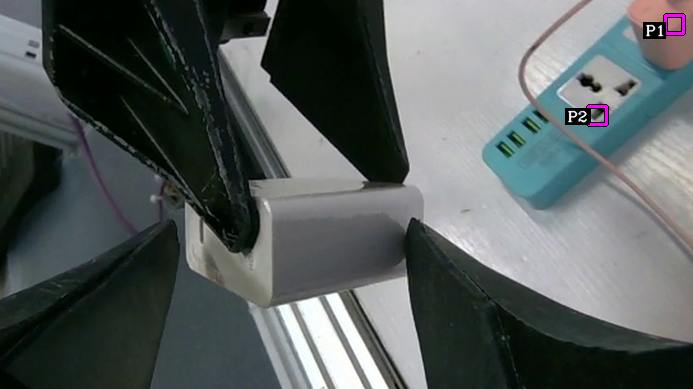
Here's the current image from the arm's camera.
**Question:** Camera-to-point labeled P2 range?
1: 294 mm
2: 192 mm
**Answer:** 1

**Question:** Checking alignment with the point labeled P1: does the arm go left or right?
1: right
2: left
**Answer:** 1

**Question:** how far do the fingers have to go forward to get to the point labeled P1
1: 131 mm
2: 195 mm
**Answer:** 1

